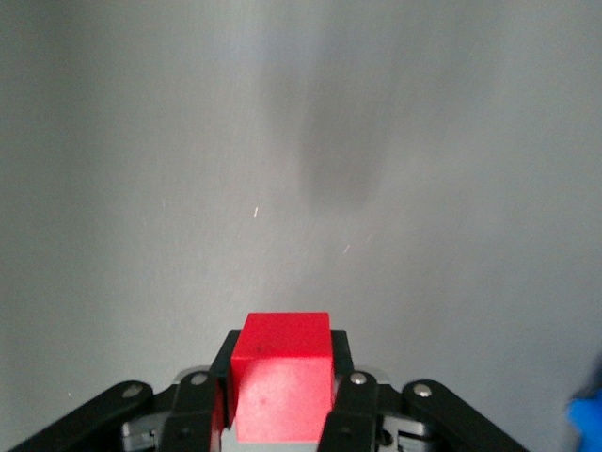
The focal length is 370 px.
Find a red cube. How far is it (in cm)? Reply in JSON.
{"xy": [281, 374], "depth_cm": 11.8}
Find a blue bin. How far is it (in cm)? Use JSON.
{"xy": [588, 419], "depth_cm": 26.9}
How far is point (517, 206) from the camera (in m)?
0.249
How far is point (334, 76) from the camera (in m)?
0.222
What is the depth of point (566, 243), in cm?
25.7
